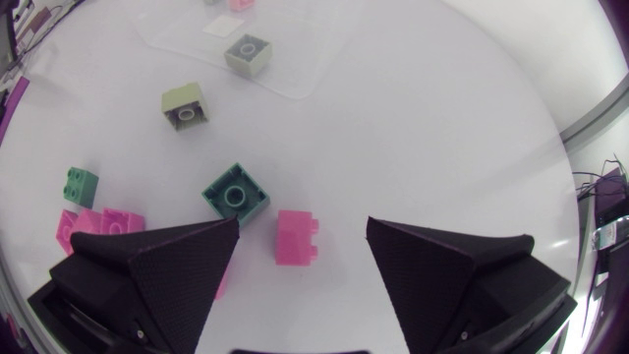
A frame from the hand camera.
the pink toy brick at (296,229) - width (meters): 0.019
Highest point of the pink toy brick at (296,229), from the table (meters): 0.030
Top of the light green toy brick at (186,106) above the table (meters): 0.031
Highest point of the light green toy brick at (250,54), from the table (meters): 0.025
